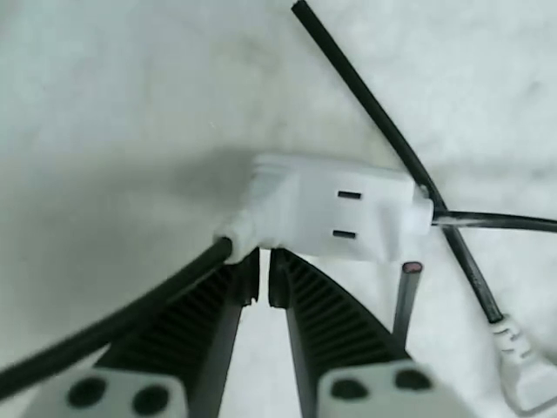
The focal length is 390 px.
Between the white two-slot socket at 335,212 and the point at 278,219, how far is it?
a. 2 cm
b. 3 cm
a
need distance the point at 352,144 to the point at 59,196
a. 40 cm
b. 79 cm
c. 10 cm
d. 20 cm
c
Is the white two-slot socket at 335,212 less than 20 cm away from where the picture was taken?
a. Yes
b. No
a
What distance is the point at 73,64 from the camera at?
a. 23 cm
b. 12 cm
b
The point at 352,144 — depth?
a. 13 cm
b. 9 cm
c. 29 cm
d. 20 cm
a
Next: depth of the point at 59,196 minus depth of the point at 384,328.
a. 4 cm
b. 6 cm
a
Measure the straight-line distance from the point at 73,64 to the point at 449,64.
a. 18 cm
b. 12 cm
b
What's the camera depth reading for the point at 437,161?
a. 13 cm
b. 21 cm
a
